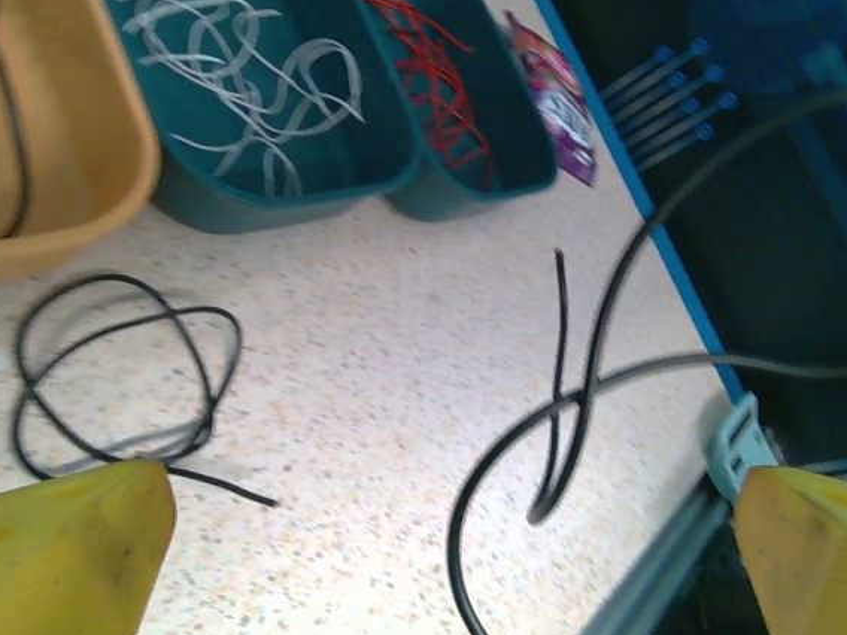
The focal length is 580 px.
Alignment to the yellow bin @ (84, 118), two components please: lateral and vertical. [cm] 17.8 centimetres to the left; 1.8 centimetres up
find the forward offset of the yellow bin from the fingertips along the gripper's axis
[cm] Approx. 21.1 centimetres
